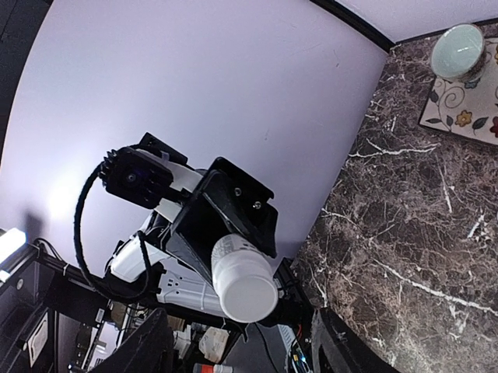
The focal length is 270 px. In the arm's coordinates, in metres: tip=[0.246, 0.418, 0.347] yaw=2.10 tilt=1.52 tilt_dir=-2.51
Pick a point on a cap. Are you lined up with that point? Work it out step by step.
Cap: pixel (246, 291)
Where the gripper would land, going straight down: (497, 341)
Offset right in the image ≈ -0.009 m
Offset up in the image ≈ 0.023 m
Image right, in the arm's axes = (cos(yaw), sin(yaw)) = (cos(2.10), sin(2.10)) = (-0.505, 0.863)
Image up, in the arm's axes = (-sin(yaw), cos(yaw)) = (-0.863, -0.505)
Move = offset right × image right + offset up × image up = -0.009 × (-0.505, 0.863) + 0.023 × (-0.863, -0.505) = (-0.015, -0.019) m
Goal = tip + move = (0.246, 0.418) + (-0.015, -0.019) = (0.231, 0.399) m
Distance to move = √((-0.015)² + (-0.019)²) = 0.024 m
Lined up (within 0.02 m)? 0.024 ≥ 0.02, so no
